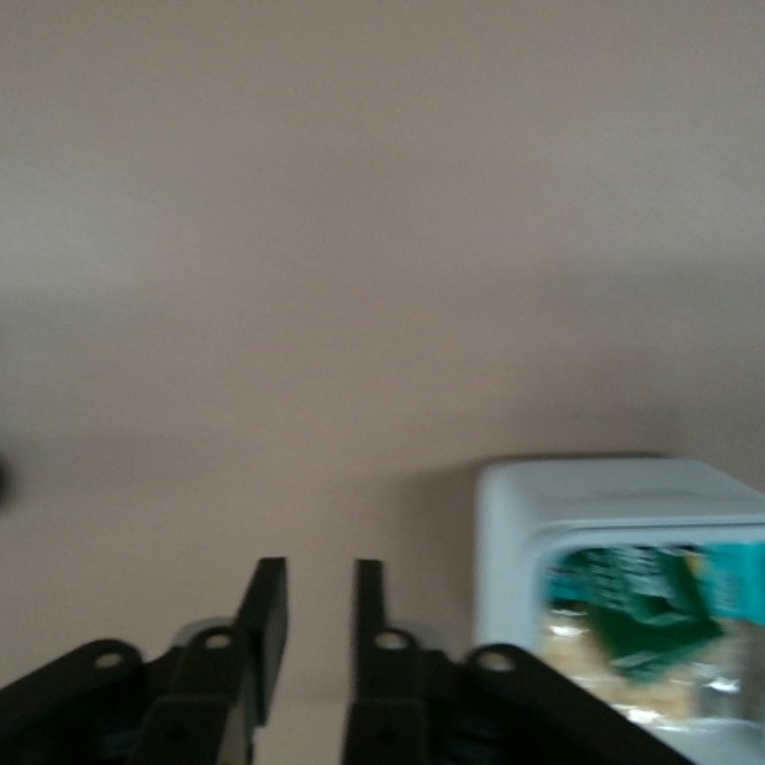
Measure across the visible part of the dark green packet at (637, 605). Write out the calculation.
Real size ≈ 5.2 cm
Opposite edges: (594, 628), (694, 577)
Apparent size = √((694 − 594)² + (628 − 577)²) = 112 px
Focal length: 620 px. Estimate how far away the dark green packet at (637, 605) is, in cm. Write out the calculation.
Depth = focal length × real size / apparent size = 620 × 5.2 / 112 = 28.8 cm
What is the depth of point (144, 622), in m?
0.413
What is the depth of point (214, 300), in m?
0.368
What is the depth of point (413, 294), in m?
0.367
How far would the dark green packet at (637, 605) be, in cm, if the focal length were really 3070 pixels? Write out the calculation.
Depth = focal length × real size / apparent size = 3070 × 5.2 / 112 = 142.5 cm
